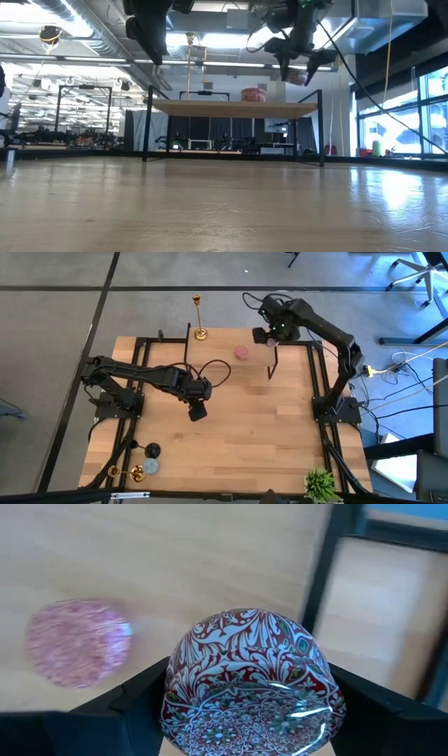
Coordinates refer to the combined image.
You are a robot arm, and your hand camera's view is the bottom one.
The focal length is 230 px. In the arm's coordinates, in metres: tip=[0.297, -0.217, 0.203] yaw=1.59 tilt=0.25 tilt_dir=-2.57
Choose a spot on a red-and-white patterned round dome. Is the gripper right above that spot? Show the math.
Red-and-white patterned round dome: pixel (248, 679)
Going straight down, the gripper lands at: (244, 667)
Gap right in the image ≈ 0.003 m
Gap up in the image ≈ 0.009 m (as if seen from straight overhead; perspective puts the point's pixel below the landing spot)
Image right, in the arm's axes = (cos(yaw), sin(yaw)) = (cos(1.59), sin(1.59)) = (-0.019, 1.000)
Image up, in the arm's axes = (-sin(yaw), cos(yaw)) = (-1.000, -0.019)
Move = gap right × image right + gap up × image up = 0.003 × (-0.019, 1.000) + 0.009 × (-1.000, -0.019) = (-0.009, 0.003) m
Target = tip + move = (0.297, -0.217) + (-0.009, 0.003) = (0.288, -0.214) m
Distance to move = √((-0.009)² + 0.003²) = 0.009 m
Lined up (within 0.02 m)? 0.009 < 0.02, so yes
